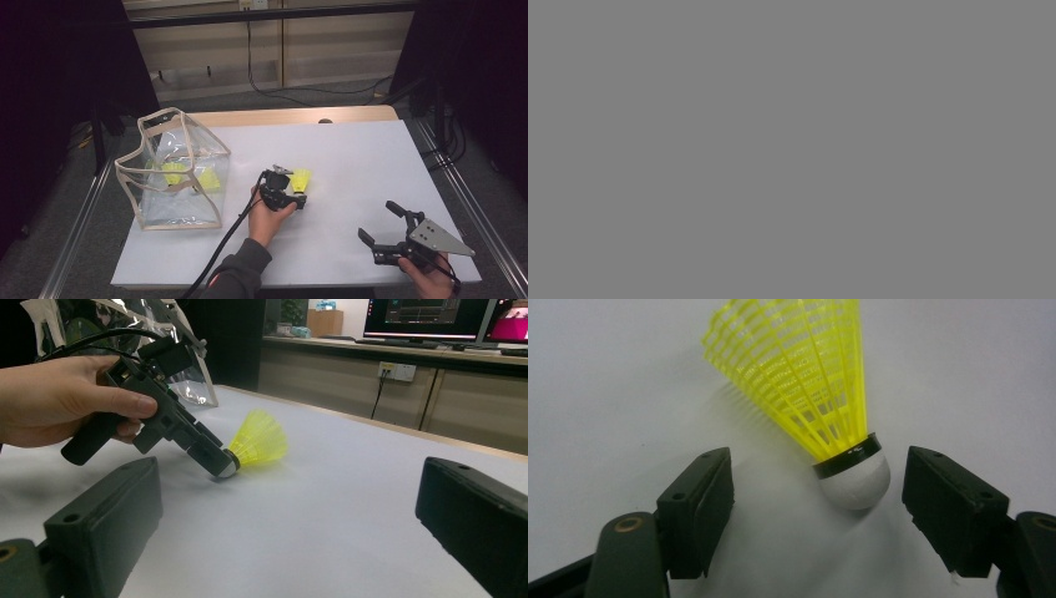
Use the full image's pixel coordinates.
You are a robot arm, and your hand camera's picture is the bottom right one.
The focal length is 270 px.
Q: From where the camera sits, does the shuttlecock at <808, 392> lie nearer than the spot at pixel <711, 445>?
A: yes
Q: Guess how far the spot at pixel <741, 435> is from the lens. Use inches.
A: The spot at pixel <741, 435> appears at a camera distance of 4.7 in.
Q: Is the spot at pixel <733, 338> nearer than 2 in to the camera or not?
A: no
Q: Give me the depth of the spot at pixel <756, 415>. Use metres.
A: The spot at pixel <756, 415> sits 0.125 m from the camera.
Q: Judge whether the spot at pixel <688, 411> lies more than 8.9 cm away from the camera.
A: yes
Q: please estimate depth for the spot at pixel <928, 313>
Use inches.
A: Along the camera's viewing axis, the spot at pixel <928, 313> is 7.1 in out.
